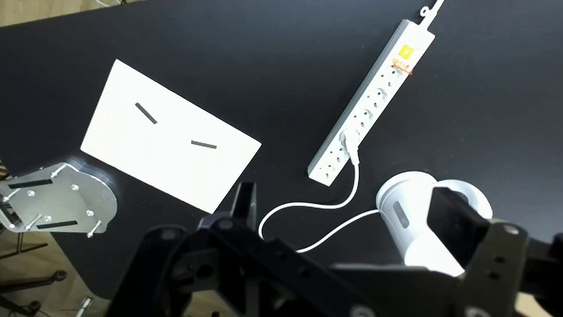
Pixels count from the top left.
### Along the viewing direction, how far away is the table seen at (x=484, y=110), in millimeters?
approx. 618 mm

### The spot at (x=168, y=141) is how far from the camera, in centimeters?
approx. 64.7 cm

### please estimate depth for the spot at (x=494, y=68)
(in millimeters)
approx. 579 mm

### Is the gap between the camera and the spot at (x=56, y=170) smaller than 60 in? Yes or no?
yes

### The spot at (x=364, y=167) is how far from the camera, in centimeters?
approx. 67.9 cm

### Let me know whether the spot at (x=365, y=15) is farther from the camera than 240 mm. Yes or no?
yes

